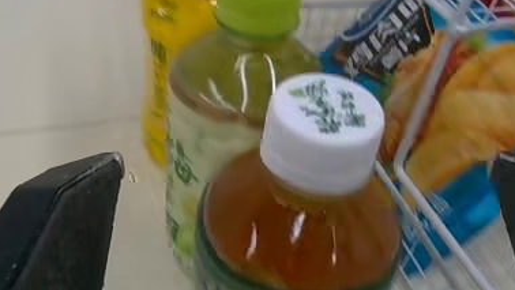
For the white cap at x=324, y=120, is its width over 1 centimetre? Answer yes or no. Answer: yes
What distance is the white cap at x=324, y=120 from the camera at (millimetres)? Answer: 135 millimetres
